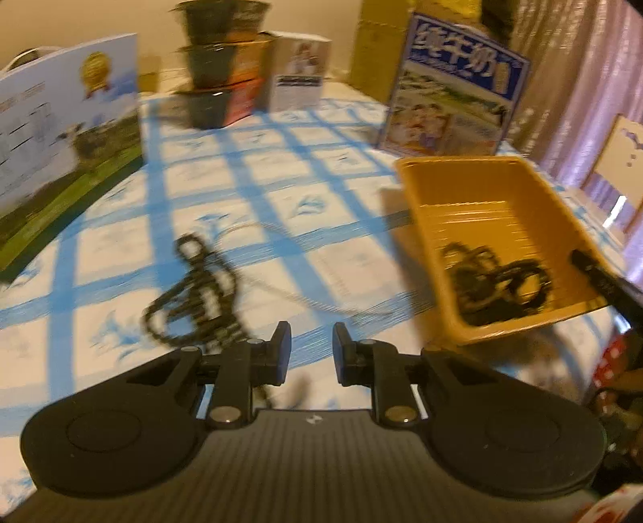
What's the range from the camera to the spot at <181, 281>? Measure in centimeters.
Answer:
About 24.1 centimeters from the camera.
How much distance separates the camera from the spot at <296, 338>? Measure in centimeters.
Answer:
About 22.7 centimeters from the camera.
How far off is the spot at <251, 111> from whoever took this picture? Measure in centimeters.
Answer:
I'd say 58.9 centimeters.
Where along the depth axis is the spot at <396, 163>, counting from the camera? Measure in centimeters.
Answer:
The camera is 36.7 centimeters from the spot at <396, 163>.
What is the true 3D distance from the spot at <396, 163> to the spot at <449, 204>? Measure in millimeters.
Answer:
Close to 101 millimeters.
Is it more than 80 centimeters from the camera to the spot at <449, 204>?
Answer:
No
